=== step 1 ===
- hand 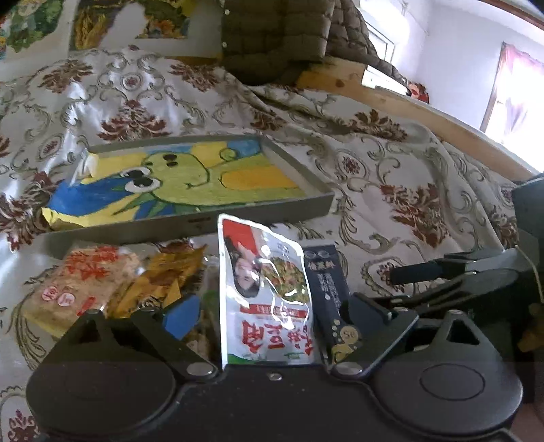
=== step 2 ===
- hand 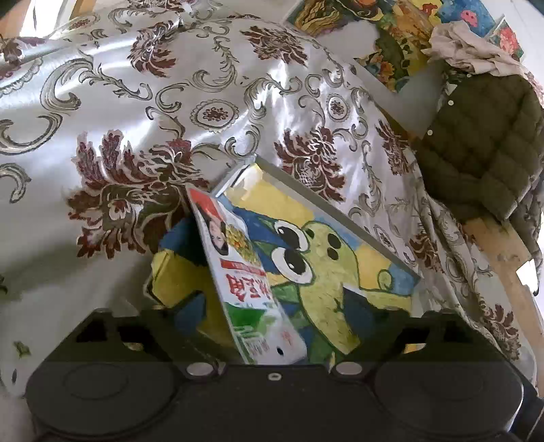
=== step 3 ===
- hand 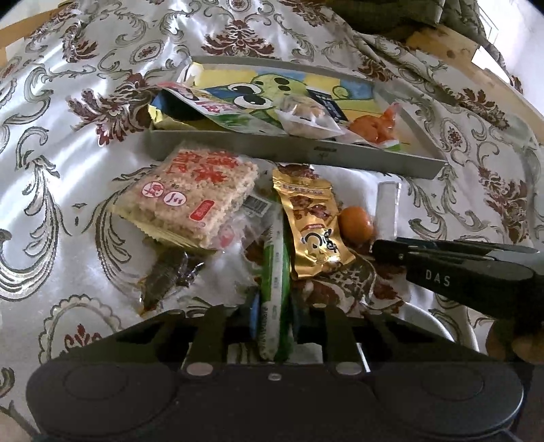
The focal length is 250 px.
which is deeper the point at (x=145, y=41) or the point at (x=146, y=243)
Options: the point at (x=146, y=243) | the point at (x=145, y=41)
the point at (x=145, y=41)

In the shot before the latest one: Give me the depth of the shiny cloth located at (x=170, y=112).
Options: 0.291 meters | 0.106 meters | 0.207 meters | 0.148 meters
0.291 meters

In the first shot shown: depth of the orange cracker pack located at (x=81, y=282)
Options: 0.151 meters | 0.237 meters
0.151 meters

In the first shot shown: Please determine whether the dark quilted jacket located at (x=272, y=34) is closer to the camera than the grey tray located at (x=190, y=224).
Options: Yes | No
No

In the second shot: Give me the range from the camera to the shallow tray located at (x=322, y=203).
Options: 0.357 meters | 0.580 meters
0.357 meters

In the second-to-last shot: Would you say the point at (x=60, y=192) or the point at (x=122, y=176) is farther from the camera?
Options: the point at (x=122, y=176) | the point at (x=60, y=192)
the point at (x=122, y=176)

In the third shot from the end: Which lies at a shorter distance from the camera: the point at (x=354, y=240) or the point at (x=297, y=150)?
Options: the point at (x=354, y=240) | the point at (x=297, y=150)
the point at (x=354, y=240)

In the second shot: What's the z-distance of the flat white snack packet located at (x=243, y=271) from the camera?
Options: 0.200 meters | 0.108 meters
0.200 meters

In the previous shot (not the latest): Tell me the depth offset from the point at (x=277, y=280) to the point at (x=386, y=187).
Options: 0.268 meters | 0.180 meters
0.268 meters

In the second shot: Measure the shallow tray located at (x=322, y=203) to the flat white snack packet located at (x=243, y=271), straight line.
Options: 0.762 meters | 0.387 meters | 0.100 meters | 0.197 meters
0.197 meters

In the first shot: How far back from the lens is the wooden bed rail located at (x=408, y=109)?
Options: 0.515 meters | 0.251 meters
0.515 meters

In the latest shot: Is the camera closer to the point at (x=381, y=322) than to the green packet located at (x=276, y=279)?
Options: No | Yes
Yes

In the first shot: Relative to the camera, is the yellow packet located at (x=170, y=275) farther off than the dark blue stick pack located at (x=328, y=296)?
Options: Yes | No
No

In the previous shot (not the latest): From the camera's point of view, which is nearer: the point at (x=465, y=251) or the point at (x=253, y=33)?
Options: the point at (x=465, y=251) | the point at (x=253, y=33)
the point at (x=253, y=33)

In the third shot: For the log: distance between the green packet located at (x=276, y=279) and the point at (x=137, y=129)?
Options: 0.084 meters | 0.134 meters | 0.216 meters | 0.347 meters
0.216 meters

